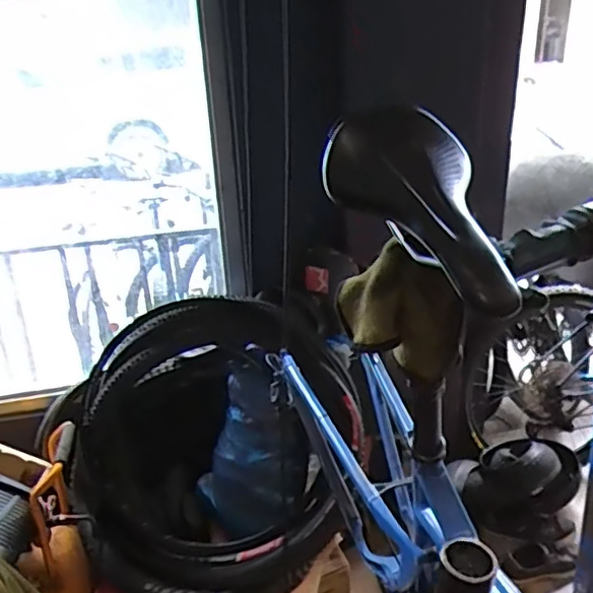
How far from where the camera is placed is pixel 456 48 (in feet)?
4.43

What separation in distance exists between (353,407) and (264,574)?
1.472 feet

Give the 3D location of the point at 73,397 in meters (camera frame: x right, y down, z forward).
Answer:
(-0.641, 0.291, 1.723)

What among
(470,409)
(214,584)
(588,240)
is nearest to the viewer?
(588,240)

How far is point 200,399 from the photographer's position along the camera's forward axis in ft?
5.50

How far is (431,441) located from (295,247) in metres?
0.99

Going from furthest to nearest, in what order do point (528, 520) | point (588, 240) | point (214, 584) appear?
point (528, 520), point (214, 584), point (588, 240)

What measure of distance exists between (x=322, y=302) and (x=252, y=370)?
0.934 ft

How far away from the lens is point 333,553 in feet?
5.09

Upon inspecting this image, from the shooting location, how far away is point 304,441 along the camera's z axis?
1.57 m

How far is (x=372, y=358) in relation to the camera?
3.560 feet

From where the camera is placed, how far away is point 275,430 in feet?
5.08

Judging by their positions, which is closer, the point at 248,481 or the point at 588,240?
the point at 588,240

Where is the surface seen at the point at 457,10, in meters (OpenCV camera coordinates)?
(0.366, -0.650, 1.362)

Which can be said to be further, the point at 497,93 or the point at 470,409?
the point at 470,409

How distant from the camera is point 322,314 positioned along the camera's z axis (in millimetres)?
1677

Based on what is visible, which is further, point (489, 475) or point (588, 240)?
point (489, 475)

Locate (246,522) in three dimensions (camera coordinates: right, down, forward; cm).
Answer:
(-12.8, 57.6, 152.9)

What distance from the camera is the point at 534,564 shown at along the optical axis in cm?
174.4

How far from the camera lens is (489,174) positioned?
5.534 feet

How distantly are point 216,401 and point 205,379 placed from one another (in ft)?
0.27

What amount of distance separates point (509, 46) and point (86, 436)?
4.828 feet

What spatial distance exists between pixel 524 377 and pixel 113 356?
53.49 inches
